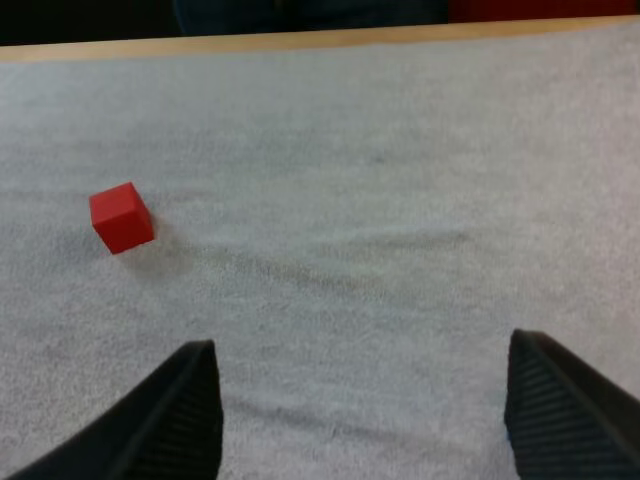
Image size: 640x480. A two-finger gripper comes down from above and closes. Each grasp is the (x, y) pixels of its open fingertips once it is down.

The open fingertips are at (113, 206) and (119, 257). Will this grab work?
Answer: Yes

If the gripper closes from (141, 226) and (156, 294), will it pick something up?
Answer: No

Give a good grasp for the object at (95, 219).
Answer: [[93, 239], [161, 214]]

